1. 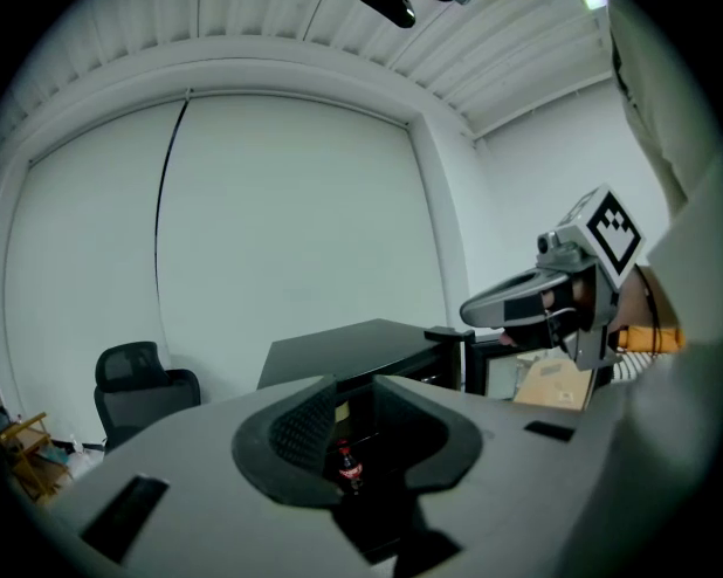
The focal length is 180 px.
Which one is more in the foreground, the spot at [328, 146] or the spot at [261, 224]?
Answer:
the spot at [261, 224]
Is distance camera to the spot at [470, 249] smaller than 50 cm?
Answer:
no
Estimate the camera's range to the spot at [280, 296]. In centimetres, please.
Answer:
79.9 cm
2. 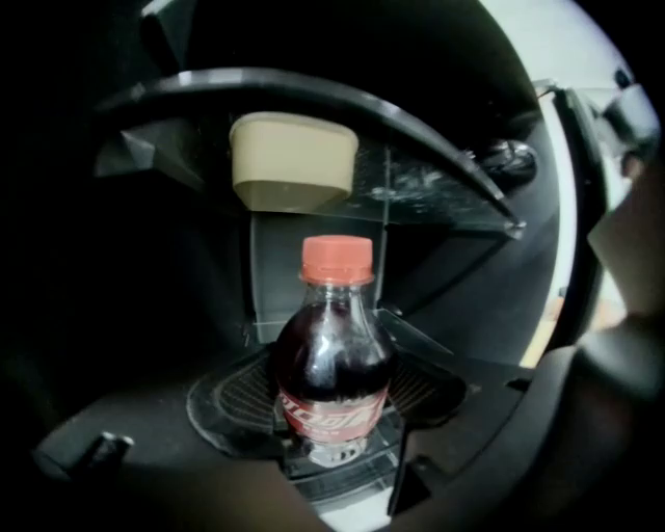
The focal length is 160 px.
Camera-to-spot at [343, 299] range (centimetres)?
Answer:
7.5 cm
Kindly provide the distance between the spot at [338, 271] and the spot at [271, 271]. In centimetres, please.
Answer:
35.0 cm
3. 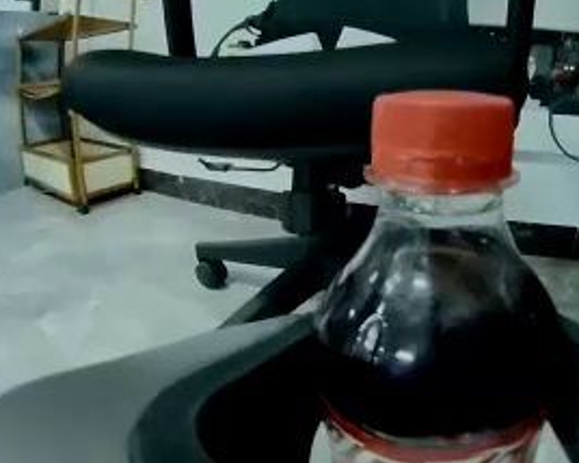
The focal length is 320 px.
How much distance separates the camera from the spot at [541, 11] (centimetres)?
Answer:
57.6 cm
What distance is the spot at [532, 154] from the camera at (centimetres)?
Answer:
59.0 cm
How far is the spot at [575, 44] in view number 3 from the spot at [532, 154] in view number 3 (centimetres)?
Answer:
36.6 cm
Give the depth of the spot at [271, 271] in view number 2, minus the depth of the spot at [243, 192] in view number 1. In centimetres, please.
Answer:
-34.7 cm
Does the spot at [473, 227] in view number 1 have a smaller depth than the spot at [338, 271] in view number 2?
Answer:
no
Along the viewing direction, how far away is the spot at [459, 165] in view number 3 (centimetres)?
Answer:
5.9 cm
